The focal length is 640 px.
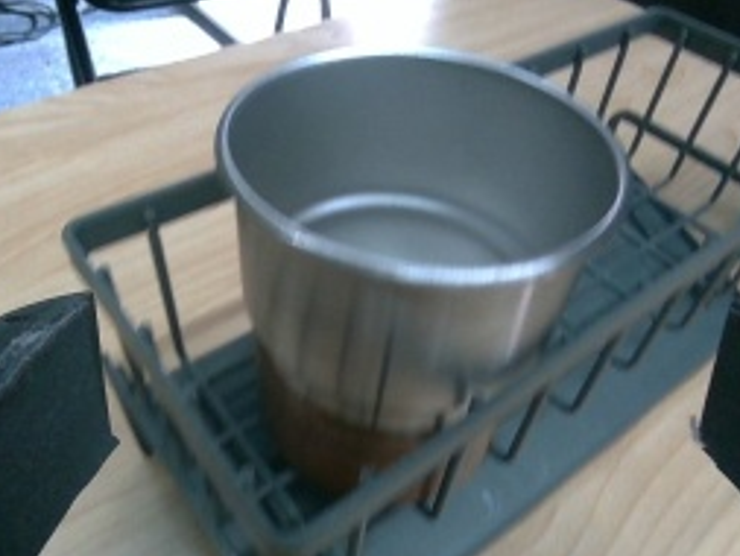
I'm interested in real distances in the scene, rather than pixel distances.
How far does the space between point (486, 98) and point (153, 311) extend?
0.552ft

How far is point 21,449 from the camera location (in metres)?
0.07

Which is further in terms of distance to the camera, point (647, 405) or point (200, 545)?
point (647, 405)

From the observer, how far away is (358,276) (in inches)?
3.90

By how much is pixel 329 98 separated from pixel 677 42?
0.524 feet

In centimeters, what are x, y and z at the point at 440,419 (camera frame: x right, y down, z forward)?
(1.4, 3.0, 13.2)

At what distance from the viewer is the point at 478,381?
4.83 inches

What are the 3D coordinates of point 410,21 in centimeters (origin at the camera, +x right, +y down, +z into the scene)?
(2.9, -18.7, 47.2)

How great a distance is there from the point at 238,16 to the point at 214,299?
68.13 inches

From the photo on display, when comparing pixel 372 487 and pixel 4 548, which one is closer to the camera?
pixel 4 548

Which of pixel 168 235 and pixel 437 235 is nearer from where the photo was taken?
pixel 437 235

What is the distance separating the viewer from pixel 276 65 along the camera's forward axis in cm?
41.4

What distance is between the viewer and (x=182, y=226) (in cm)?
29.8

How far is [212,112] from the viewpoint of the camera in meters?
0.37

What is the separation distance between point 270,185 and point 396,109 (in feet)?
0.12

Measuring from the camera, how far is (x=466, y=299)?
0.10m

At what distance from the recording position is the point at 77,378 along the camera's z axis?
7.9cm
